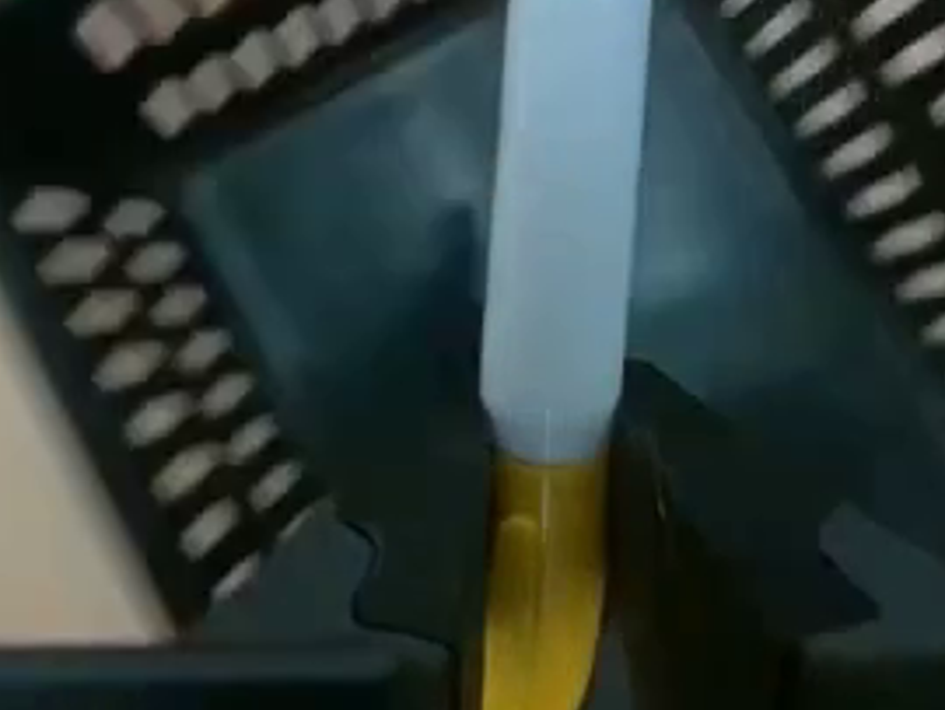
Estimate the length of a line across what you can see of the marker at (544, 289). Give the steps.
True size ≈ 1.1 cm
Endpoints: (488, 285), (628, 296)
Apparent size = √((628 − 488)² + (296 − 285)²) = 140 px
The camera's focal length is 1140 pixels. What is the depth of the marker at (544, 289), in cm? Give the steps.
Distance = focal length × true size ÷ apparent size = 1140 × 1.1 ÷ 140 = 9.0 cm
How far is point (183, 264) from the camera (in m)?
0.160
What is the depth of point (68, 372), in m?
0.120
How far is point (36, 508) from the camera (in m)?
0.167
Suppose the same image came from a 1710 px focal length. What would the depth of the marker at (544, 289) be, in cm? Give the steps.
Distance = focal length × true size ÷ apparent size = 1710 × 1.1 ÷ 140 = 13.4 cm
